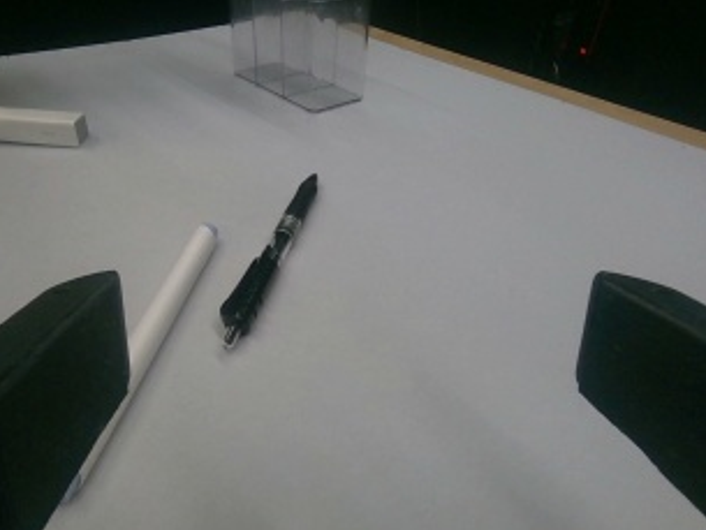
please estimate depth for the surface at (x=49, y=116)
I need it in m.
Roughly 0.325 m.

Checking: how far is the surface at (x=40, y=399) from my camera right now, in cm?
Roughly 6.1 cm.

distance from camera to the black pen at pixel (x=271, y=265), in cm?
Roughly 24.1 cm.

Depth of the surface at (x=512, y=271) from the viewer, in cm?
Roughly 26.5 cm.

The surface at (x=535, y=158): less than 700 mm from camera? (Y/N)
Y.

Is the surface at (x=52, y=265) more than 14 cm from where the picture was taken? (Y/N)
Y.

